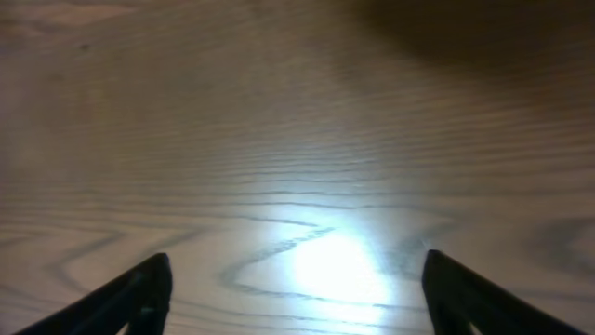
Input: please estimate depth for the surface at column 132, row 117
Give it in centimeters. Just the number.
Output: 24.6
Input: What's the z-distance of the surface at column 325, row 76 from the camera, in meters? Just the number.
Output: 0.203
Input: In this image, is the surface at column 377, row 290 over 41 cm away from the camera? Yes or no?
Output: No
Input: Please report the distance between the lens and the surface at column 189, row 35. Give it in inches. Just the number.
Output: 8.6
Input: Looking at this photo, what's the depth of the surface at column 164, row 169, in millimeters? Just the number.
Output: 249
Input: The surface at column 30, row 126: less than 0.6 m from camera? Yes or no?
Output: Yes
